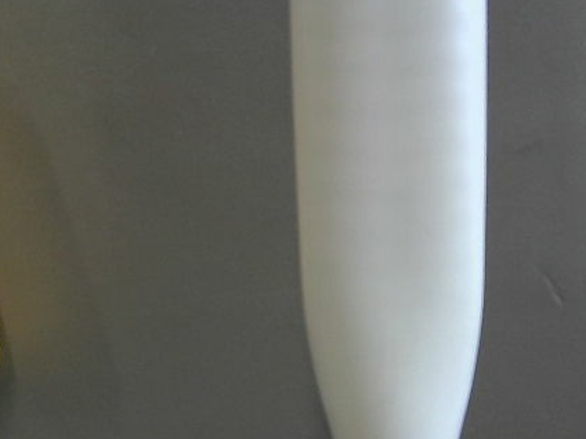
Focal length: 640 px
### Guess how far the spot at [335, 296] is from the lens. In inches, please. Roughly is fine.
Maybe 4 inches.

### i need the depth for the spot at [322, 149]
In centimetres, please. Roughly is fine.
Roughly 11 centimetres.

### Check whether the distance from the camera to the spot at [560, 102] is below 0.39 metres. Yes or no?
yes

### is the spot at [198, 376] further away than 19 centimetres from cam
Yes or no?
yes

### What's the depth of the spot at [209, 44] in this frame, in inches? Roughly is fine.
Close to 12 inches.

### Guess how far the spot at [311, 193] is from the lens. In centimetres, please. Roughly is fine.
It's roughly 11 centimetres from the lens.

